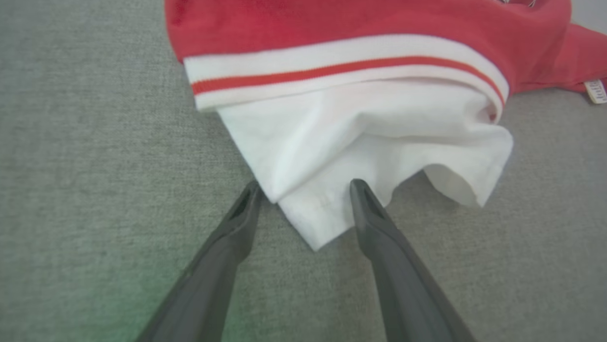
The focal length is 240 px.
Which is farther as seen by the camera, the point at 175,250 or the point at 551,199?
the point at 551,199

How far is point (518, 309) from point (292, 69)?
0.150 metres

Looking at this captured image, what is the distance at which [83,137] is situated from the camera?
0.313ft

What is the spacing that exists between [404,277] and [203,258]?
0.057 meters

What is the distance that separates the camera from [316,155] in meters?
0.089

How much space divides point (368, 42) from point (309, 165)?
0.057 meters

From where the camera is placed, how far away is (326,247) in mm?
99

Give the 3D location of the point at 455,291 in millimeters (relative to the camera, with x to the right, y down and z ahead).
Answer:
(68, 54, 103)

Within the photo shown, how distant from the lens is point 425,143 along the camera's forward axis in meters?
0.100

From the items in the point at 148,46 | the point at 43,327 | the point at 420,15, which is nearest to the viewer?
the point at 43,327

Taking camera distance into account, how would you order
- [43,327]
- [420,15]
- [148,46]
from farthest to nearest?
1. [148,46]
2. [420,15]
3. [43,327]

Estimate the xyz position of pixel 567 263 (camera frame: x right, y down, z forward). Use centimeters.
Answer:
(14.5, 5.0, 12.0)

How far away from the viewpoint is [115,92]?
0.349ft

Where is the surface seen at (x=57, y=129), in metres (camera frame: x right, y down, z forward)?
(-0.102, -0.017, 0.095)

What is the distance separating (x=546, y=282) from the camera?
0.113 meters

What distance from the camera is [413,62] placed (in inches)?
3.80

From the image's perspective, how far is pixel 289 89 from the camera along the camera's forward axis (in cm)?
9.5

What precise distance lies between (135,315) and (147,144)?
6.5cm

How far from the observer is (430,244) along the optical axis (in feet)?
0.360

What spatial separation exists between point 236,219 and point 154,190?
0.127 ft

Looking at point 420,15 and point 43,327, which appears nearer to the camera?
point 43,327

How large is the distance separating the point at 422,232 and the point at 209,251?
0.310 feet

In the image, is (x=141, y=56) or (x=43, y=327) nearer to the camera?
(x=43, y=327)
